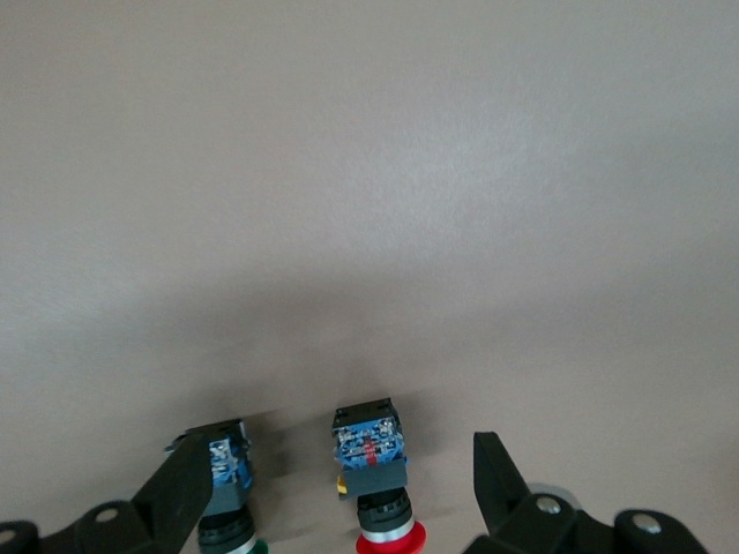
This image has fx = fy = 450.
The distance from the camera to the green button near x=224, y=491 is 22.7 centimeters.
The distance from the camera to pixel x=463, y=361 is 25.0 centimeters.
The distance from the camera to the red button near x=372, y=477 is 22.5 centimeters.
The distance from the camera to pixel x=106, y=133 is 23.8 centimeters.
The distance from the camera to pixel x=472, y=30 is 23.4 centimeters.
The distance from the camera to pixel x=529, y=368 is 25.0 centimeters.
